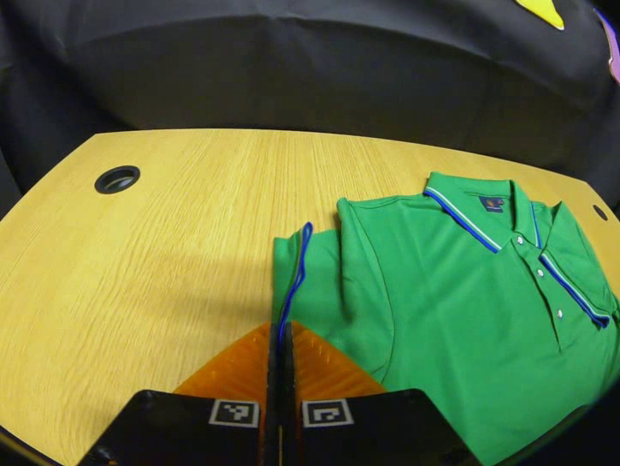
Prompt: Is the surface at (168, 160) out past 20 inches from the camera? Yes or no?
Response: no

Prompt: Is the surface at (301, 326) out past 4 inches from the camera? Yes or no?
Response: yes

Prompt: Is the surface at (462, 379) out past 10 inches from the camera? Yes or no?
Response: no

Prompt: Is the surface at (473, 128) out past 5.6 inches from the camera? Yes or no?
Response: yes

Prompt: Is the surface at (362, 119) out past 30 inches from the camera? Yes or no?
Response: no

